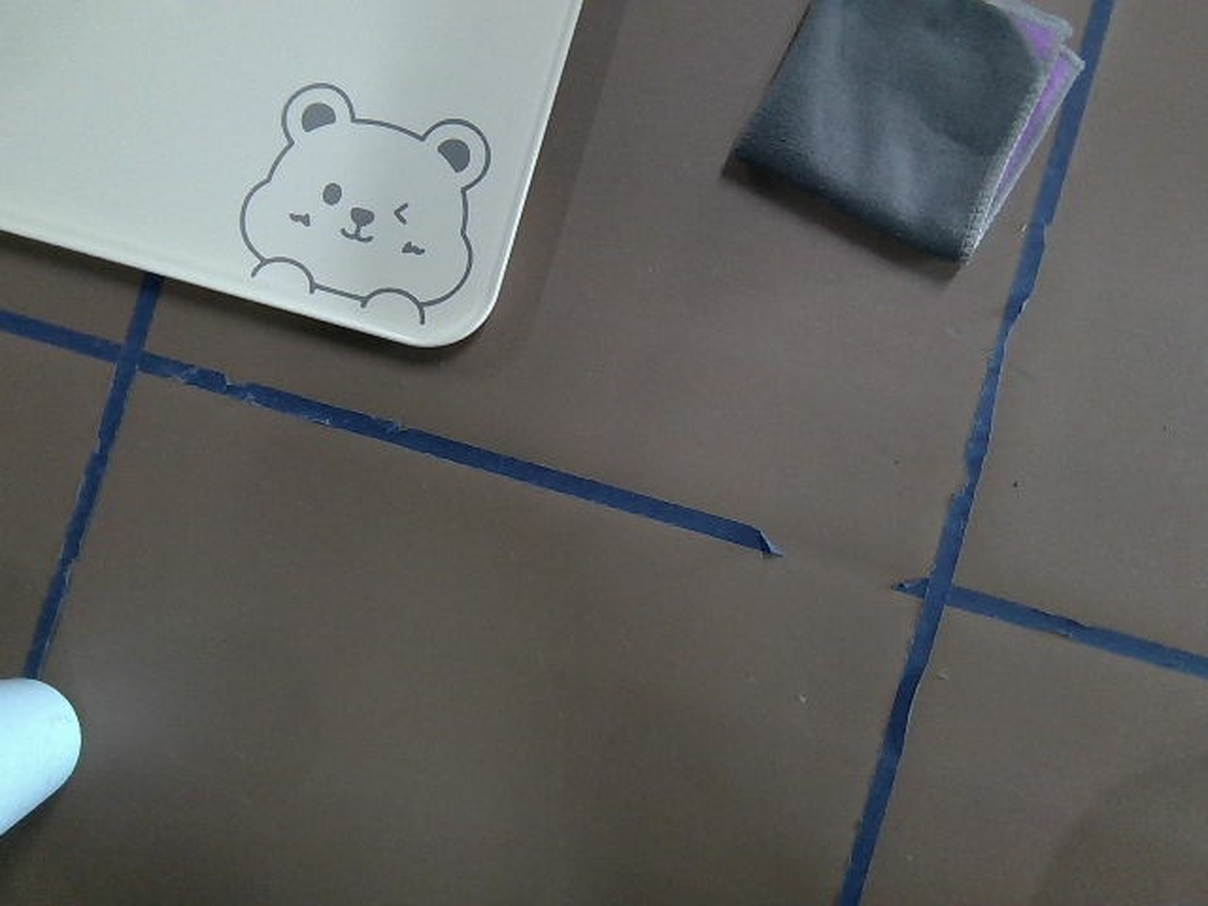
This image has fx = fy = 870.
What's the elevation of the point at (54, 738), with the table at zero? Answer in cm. 2.4 centimeters
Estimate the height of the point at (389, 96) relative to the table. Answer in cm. 0.0 centimeters
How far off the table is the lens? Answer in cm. 40.9 centimeters
